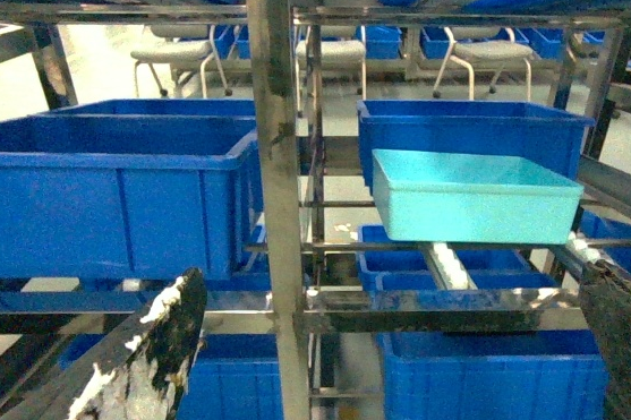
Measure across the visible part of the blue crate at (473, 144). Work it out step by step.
Real size: about 45.9 cm
Opposite edges: (359, 144), (580, 144)
Apparent size = 580 - 359 = 221 px
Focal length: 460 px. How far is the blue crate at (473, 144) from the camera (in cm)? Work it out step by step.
Distance from the camera = focal length * real size / apparent size = 460 * 45.9 / 221 = 95.5 cm
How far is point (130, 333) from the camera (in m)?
0.08
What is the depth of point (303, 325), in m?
0.57
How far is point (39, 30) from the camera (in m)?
1.08
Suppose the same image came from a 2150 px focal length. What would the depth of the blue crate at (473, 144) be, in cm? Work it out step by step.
Distance from the camera = focal length * real size / apparent size = 2150 * 45.9 / 221 = 446.5 cm
